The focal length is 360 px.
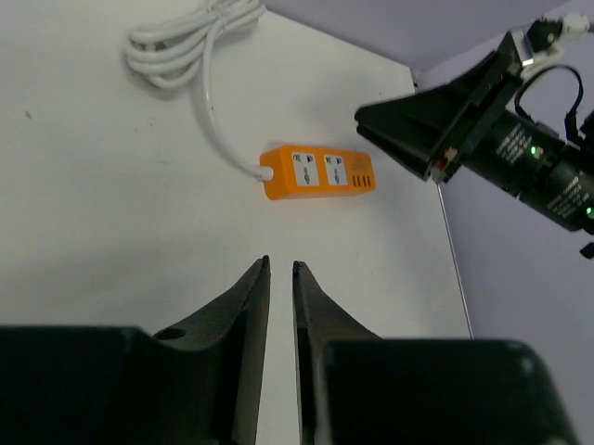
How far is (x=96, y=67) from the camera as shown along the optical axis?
264mm

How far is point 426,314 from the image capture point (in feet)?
1.816

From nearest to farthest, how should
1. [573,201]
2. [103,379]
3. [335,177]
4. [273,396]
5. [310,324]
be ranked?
1. [103,379]
2. [310,324]
3. [573,201]
4. [273,396]
5. [335,177]

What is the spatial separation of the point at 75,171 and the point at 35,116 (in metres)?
0.041

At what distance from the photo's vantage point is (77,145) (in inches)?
9.71

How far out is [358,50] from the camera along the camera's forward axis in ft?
1.774

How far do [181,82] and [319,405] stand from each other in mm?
296

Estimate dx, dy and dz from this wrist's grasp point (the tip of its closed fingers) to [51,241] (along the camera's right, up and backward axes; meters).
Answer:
(-0.148, 0.007, -0.077)

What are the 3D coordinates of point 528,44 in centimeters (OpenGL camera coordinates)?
(19.7, 15.2, -30.4)

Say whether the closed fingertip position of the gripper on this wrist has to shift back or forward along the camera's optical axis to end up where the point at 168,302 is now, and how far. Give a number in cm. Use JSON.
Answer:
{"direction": "forward", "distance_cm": 12.5}

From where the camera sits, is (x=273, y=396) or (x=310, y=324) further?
(x=273, y=396)

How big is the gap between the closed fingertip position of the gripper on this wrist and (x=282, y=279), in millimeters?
213

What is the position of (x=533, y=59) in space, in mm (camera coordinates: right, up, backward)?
(199, 139, -301)

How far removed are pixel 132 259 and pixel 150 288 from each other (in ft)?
0.084

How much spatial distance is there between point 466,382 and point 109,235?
10.40 inches

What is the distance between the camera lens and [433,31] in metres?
0.546

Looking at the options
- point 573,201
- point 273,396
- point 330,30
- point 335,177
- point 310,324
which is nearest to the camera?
point 310,324

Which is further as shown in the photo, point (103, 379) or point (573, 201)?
point (573, 201)

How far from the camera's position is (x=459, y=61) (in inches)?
26.62

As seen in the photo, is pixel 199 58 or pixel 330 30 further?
pixel 330 30

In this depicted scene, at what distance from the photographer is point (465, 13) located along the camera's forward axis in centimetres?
51.7

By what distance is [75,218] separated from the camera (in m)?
0.239

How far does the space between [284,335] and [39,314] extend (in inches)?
7.97

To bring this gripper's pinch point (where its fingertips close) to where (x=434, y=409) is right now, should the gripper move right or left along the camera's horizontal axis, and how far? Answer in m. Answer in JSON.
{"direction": "right", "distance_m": 0.017}

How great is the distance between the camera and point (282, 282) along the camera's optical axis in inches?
14.11

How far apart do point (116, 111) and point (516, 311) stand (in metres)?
0.719

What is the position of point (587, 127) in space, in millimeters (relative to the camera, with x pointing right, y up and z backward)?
(216, 72, -266)
